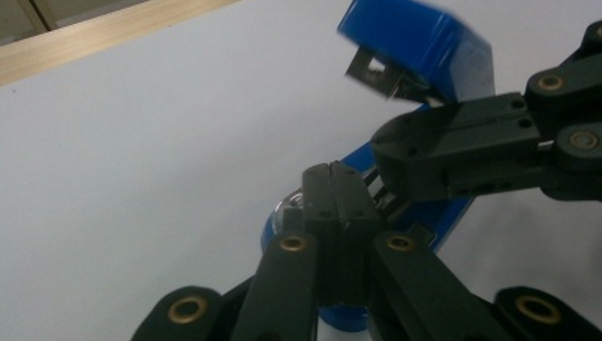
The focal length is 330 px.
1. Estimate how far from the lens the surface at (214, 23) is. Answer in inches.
Approx. 9.9 in.
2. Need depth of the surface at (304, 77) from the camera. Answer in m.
Approx. 0.211 m.
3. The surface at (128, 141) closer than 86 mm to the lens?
No.
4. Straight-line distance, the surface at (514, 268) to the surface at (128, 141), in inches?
Approx. 7.5 in.
